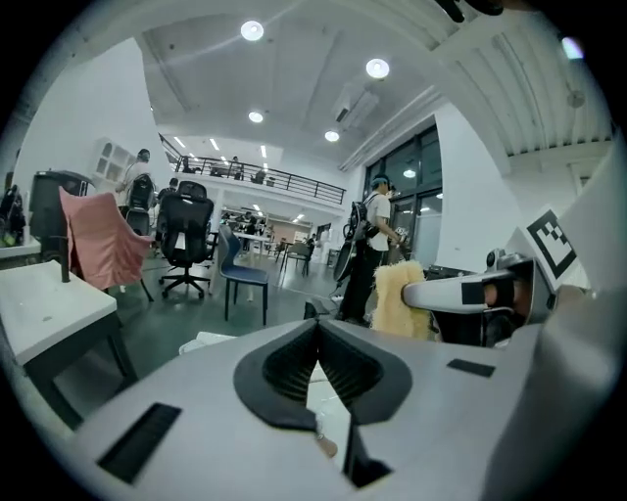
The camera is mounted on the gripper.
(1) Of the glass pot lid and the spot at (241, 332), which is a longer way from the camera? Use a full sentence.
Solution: I can't find the glass pot lid in this picture.
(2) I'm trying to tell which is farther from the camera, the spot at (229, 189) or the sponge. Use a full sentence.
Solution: In this photo, of the spot at (229, 189) and the sponge, the more distant one is the spot at (229, 189).
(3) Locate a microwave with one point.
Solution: There isn't a microwave in this view.
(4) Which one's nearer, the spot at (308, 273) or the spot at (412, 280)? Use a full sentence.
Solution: In the comparison between the spot at (308, 273) and the spot at (412, 280), the closer to the camera is the spot at (412, 280).
